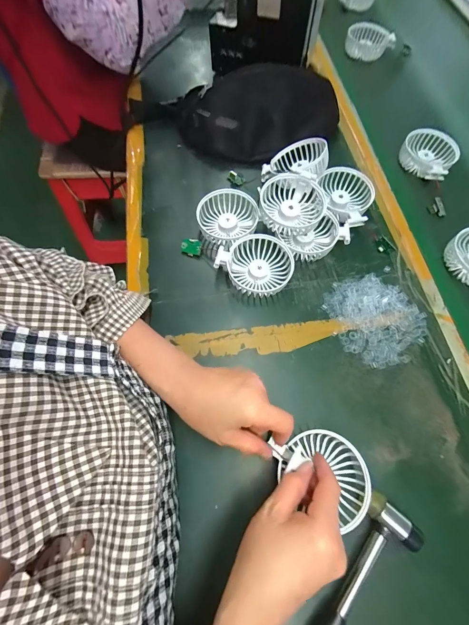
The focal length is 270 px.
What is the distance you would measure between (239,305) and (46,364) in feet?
0.852

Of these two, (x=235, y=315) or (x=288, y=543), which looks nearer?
(x=288, y=543)

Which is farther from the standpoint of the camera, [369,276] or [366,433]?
[369,276]

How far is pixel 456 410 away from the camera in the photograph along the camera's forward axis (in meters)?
0.325

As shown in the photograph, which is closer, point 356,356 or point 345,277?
point 356,356

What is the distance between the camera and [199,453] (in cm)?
32.7

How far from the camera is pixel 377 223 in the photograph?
1.384 ft

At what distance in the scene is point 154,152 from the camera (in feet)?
1.619

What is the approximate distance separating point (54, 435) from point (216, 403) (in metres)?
0.123

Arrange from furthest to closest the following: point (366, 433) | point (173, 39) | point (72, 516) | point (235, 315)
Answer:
point (173, 39) → point (235, 315) → point (366, 433) → point (72, 516)

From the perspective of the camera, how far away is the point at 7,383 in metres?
0.165

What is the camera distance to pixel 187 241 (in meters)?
0.404

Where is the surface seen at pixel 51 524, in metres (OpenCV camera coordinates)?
(-0.107, 0.124, 0.160)

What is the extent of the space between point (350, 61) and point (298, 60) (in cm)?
20.0

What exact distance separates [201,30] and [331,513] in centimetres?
89.5

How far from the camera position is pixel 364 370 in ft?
1.136

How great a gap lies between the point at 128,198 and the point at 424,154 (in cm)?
51.0

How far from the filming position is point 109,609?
0.154 metres

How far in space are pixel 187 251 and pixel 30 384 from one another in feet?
0.903

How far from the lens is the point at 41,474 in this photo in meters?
0.168

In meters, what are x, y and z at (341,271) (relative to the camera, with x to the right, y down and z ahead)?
(0.156, -0.060, 0.398)

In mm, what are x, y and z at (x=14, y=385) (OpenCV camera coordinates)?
(-135, 45, 168)

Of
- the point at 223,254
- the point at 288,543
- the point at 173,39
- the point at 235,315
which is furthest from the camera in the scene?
the point at 173,39
